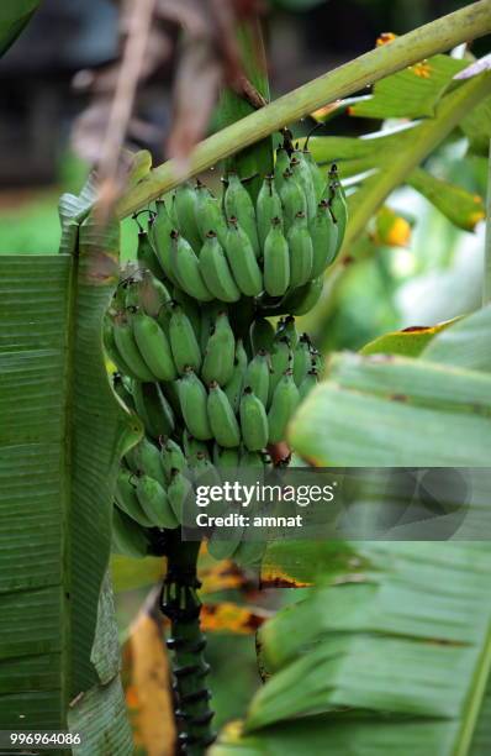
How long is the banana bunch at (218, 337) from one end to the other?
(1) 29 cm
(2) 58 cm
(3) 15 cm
2
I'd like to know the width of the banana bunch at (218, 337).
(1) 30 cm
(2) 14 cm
1
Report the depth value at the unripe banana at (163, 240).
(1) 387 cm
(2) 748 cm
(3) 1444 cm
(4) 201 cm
4
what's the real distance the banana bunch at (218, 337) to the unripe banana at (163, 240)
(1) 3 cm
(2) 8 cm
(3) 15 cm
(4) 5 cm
3
